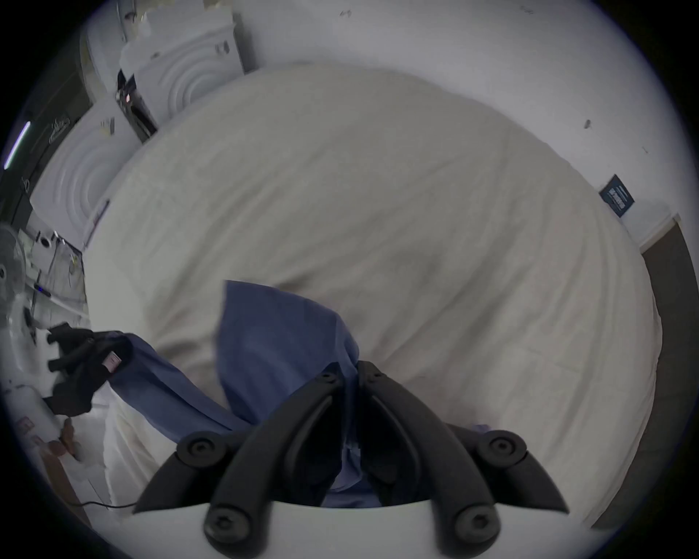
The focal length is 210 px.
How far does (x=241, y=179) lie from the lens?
0.237 metres

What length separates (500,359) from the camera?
0.151 metres

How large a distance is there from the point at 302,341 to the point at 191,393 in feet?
0.439

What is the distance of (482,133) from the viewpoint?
29.4 cm

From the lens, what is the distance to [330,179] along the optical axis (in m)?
0.227

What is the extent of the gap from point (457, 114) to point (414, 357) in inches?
19.74

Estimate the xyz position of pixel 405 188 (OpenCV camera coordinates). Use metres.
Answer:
(0.066, -0.106, 0.220)

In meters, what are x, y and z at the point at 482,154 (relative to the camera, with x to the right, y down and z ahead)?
(0.224, -0.212, 0.259)

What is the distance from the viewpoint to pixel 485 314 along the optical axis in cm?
16.7

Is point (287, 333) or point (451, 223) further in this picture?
point (451, 223)

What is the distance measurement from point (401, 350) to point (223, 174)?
32.7cm

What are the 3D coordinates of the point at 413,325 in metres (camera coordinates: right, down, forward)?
(0.054, 0.039, 0.167)

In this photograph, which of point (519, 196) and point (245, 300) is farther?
point (519, 196)

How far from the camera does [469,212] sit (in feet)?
0.682

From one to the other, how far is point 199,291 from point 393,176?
257 millimetres

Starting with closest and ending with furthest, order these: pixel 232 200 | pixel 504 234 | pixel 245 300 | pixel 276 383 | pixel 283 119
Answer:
1. pixel 276 383
2. pixel 245 300
3. pixel 504 234
4. pixel 232 200
5. pixel 283 119

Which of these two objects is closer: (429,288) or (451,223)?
(429,288)

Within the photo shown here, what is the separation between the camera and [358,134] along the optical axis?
0.871 feet

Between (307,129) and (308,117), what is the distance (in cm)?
5.2

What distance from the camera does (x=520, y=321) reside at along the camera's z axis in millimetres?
162

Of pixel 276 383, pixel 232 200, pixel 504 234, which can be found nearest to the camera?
pixel 276 383

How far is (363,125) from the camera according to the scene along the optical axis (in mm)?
277

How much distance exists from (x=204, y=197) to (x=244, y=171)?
0.069 m
